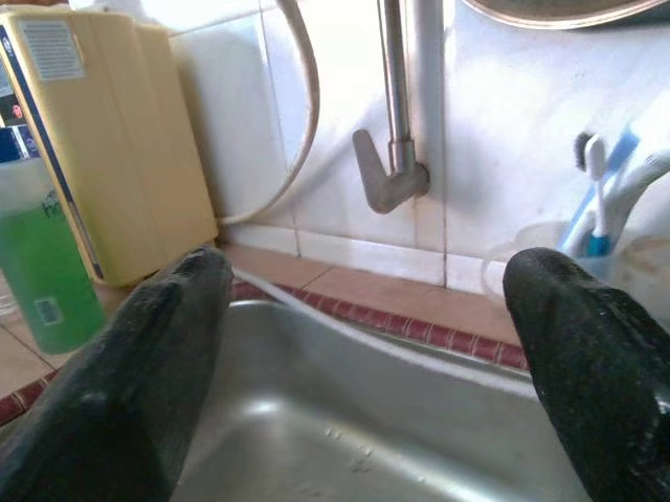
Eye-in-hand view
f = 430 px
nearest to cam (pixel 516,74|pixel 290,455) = pixel 516,74
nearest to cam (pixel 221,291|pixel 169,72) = pixel 221,291
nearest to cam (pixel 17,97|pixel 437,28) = pixel 437,28
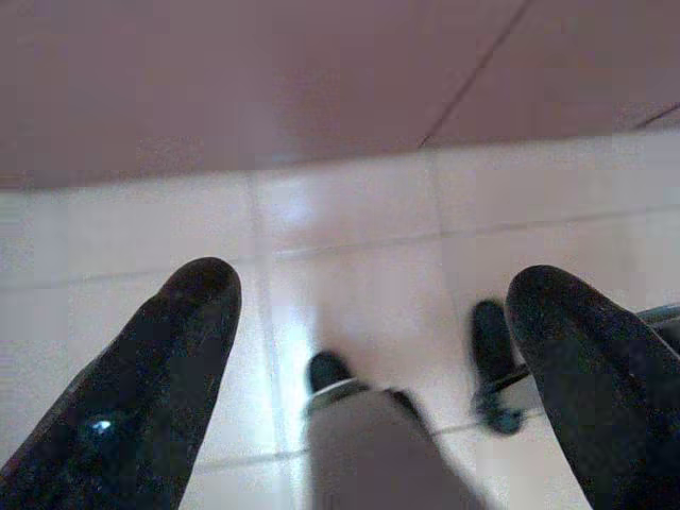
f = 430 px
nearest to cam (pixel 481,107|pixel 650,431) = pixel 650,431
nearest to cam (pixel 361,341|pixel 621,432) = pixel 621,432
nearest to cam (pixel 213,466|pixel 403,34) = pixel 403,34
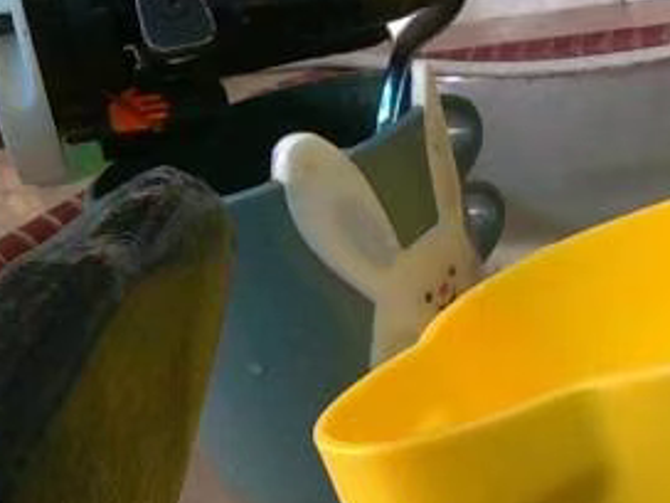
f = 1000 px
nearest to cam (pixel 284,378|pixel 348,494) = pixel 348,494
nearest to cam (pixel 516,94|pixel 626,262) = pixel 626,262
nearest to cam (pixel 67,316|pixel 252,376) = pixel 67,316
